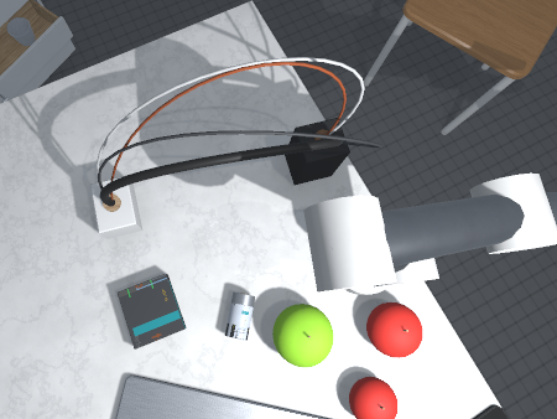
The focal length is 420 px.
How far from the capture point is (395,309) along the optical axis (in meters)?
0.593

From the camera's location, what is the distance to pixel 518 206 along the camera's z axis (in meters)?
0.483

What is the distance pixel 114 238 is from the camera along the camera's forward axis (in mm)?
620

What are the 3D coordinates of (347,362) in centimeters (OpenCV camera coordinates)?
(9.6, 21.9, 62.4)

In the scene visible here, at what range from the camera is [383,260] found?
37.7 cm

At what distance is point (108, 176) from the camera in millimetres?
641

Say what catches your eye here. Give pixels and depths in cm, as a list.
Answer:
- battery [239, 316]: 58.7 cm
- box [151, 310]: 57.9 cm

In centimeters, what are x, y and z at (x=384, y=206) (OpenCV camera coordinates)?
(40.9, -1.5, 169.1)

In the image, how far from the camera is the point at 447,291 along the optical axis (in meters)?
1.642

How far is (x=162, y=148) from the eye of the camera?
2.178 ft

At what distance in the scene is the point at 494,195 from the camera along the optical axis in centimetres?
49.4
